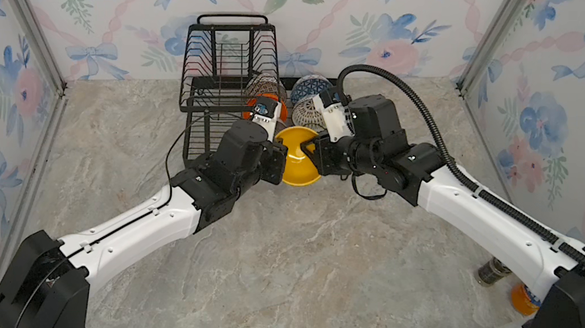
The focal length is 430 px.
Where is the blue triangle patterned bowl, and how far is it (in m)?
(313, 85), 1.155 m
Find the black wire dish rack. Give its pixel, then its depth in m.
(230, 57), 1.205 m
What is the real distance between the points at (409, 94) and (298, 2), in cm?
58.3
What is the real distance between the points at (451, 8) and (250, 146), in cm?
77.5
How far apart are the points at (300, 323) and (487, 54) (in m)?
0.86
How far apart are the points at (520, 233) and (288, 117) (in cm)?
65.9
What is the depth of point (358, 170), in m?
0.69
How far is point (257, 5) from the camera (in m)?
1.07
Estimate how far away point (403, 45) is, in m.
1.18
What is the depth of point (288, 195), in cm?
100.6
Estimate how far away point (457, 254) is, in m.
0.92
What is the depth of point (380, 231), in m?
0.95
